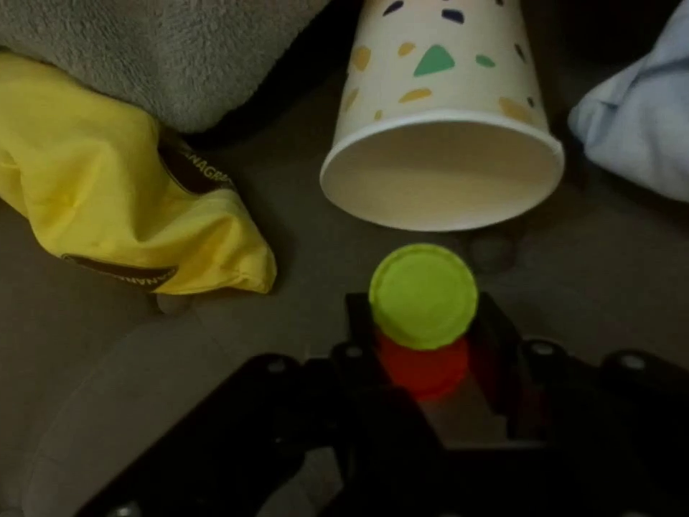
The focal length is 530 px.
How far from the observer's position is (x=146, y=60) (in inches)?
8.51

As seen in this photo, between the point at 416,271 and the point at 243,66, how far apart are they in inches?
4.70

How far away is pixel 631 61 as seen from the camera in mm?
245

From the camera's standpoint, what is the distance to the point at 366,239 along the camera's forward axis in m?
0.251

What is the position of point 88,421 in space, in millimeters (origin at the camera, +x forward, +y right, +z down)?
(245, -121, 78)

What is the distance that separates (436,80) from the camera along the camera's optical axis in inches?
7.09

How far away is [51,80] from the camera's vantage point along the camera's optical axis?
219mm

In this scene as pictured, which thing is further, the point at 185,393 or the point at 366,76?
the point at 185,393

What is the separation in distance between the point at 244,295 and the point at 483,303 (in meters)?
0.132

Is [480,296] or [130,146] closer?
[480,296]

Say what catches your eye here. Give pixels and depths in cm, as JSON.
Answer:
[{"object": "grey blanket", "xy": [172, 42], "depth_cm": 20.7}, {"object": "coffee cup", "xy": [436, 80], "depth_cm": 18.0}, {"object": "yellow cloth pouch", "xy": [99, 165], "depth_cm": 21.2}]

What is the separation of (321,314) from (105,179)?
0.109 metres

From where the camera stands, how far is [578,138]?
8.85 inches

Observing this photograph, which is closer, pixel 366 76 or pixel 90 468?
pixel 366 76

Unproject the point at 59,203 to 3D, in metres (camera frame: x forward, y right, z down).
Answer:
(0.222, -0.122, -0.024)

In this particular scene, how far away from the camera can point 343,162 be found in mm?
211

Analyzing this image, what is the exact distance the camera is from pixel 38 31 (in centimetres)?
19.8

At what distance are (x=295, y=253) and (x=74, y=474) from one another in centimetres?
14.3
